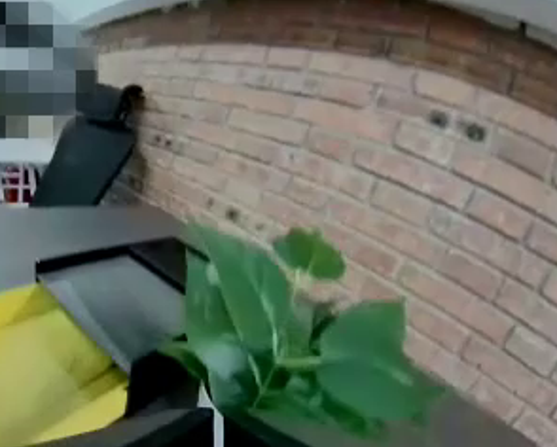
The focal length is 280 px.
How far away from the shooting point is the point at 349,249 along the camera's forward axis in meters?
0.576

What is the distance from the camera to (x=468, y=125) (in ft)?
1.525

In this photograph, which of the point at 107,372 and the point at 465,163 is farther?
the point at 465,163

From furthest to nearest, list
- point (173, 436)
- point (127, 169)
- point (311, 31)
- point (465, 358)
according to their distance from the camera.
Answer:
point (127, 169)
point (311, 31)
point (465, 358)
point (173, 436)

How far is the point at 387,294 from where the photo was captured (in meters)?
0.538

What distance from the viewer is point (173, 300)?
12.66 inches

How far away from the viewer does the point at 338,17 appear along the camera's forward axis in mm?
562

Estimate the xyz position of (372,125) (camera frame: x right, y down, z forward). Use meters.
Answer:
(0.179, -0.186, 0.549)

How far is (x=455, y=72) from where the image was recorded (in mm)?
467

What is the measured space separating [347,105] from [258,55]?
0.853 ft

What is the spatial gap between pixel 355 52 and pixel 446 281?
462mm

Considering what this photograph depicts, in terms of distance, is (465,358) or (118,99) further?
(118,99)

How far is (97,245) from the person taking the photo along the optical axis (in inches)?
18.46

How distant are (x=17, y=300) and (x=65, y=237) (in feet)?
0.823

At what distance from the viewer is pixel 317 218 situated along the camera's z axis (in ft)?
2.000

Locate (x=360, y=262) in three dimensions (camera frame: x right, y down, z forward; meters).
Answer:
(0.162, 0.073, 0.564)

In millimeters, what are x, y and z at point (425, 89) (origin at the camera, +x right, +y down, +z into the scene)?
(267, -242, 497)

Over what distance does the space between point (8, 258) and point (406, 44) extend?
2.539 ft

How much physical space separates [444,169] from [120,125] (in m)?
0.845

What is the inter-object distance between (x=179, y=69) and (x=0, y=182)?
797mm

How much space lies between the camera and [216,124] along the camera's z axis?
0.732 meters

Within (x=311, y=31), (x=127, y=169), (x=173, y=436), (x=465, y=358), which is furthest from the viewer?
(x=127, y=169)

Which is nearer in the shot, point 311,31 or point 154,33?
point 311,31
